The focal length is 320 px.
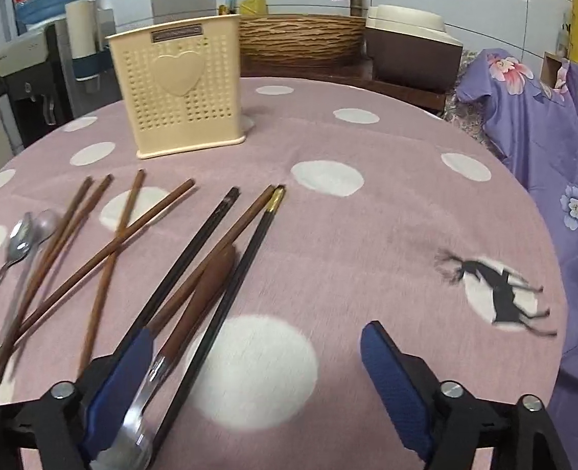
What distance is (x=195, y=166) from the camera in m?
0.316

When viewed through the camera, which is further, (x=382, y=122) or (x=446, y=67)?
(x=446, y=67)

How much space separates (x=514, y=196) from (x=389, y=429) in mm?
300

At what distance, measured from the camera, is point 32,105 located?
68.1 cm

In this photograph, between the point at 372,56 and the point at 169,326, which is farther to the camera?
the point at 372,56

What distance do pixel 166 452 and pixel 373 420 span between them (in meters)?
0.102

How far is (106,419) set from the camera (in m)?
0.061

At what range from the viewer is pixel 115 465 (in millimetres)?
97

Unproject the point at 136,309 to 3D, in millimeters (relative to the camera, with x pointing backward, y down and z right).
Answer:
(-178, 47, -96)

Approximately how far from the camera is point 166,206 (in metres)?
0.249

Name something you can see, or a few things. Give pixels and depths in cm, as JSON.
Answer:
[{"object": "basket", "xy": [301, 37], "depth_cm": 64.3}, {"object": "wooden-handled ladle-like spoon", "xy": [133, 443], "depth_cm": 10.9}, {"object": "cream perforated utensil holder", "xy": [181, 88], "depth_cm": 29.6}, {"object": "pink polka-dot cloth", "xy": [383, 228], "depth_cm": 24.2}]

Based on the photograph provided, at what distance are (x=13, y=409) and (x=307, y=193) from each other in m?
0.259

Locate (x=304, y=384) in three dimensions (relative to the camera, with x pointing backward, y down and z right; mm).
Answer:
(-148, 76, 9)

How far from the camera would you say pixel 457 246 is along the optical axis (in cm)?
22.7

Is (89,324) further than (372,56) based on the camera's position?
No

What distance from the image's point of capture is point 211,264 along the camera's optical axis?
0.200 metres

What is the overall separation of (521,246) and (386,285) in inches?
6.06

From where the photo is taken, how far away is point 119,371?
7.3 cm
